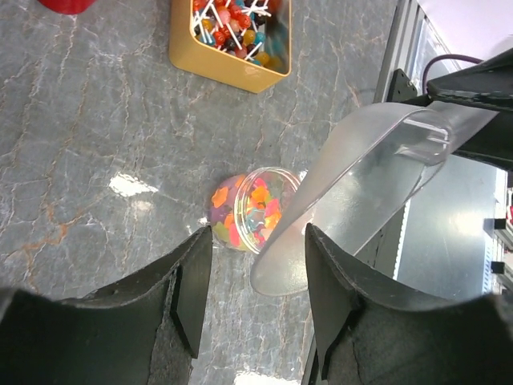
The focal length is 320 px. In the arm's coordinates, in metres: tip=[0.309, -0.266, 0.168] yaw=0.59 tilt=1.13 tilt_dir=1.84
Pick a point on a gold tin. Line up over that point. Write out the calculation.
Gold tin: at (191, 55)
Going straight down, the gripper lands at: (158, 237)
Offset right in the image: about 0.012 m
Offset up in the image: about 0.165 m
Image right, in the arm's axes = (cos(yaw), sin(yaw)) = (cos(0.59), sin(0.59)) = (0.831, 0.556)
Image up, in the arm's axes = (-sin(yaw), cos(yaw)) = (-0.556, 0.831)
Move = offset right * image right + offset up * image up = 0.012 * (0.831, 0.556) + 0.165 * (-0.556, 0.831) = (-0.082, 0.144) m
New position = tip + move = (0.309, -0.266) + (-0.082, 0.144) = (0.227, -0.122) m
Length of the move = sqrt((-0.082)^2 + 0.144^2) = 0.166 m
Lined up before moving (within 0.02 m)? 0.166 >= 0.02, so no
